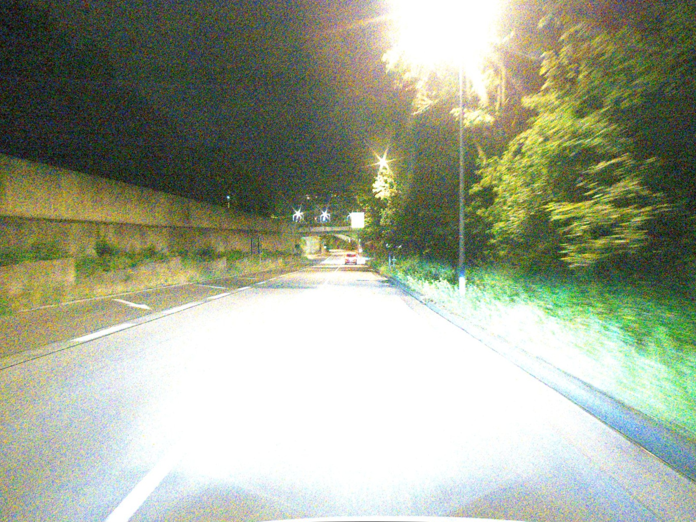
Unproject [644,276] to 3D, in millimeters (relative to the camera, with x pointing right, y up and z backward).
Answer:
(5107, -243, -11945)

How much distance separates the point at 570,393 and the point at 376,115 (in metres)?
58.7

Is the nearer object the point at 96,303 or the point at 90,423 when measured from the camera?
the point at 90,423

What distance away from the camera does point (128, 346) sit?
38.6ft

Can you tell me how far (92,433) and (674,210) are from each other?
7.32 meters

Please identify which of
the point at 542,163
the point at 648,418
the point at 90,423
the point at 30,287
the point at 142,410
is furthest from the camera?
the point at 30,287

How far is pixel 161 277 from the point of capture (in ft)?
109

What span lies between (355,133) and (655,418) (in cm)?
6332

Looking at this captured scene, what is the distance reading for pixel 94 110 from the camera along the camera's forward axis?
54.9m

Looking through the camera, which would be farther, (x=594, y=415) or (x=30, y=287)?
(x=30, y=287)

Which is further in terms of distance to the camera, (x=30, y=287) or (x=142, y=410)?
(x=30, y=287)

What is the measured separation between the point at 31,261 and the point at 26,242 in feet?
1.83

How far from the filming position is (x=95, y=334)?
44.2 feet

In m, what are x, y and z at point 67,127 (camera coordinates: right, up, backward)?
(-18.92, 8.60, -47.85)

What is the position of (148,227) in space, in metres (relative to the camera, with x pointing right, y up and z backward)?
(-11.27, 1.81, -39.92)

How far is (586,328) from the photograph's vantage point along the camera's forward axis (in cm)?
1023

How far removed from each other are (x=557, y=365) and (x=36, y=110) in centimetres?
4823

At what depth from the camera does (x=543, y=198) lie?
15.4 m

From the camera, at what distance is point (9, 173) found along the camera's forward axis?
23.9 meters

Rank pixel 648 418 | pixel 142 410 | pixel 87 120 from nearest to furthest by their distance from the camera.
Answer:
pixel 648 418
pixel 142 410
pixel 87 120

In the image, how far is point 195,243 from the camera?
52.6 metres

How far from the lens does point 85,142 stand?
190ft

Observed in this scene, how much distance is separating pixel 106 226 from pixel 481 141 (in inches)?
707
